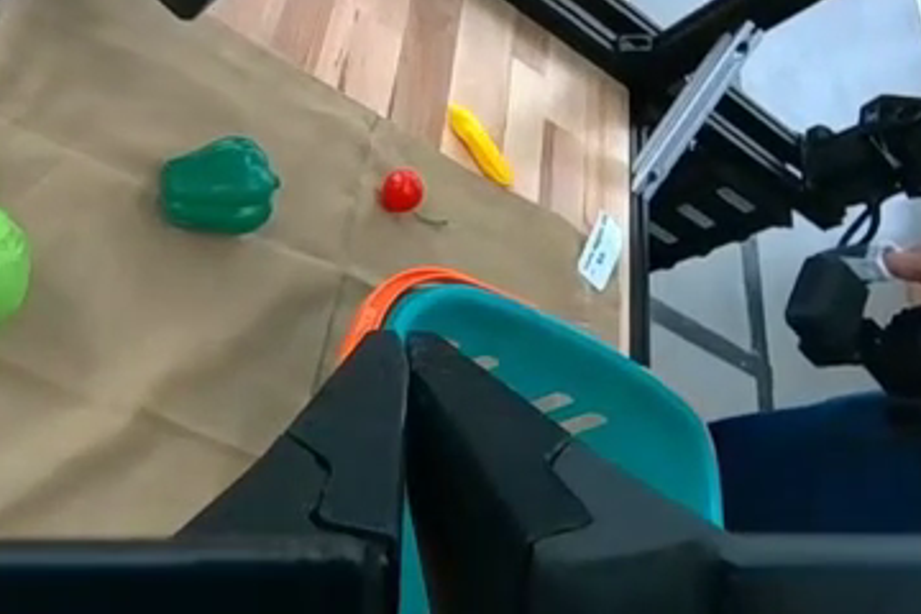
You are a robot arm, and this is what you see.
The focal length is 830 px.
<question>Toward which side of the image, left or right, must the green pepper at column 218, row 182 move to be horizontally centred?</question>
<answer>right</answer>
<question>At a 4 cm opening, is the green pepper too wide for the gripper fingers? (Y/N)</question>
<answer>Y</answer>
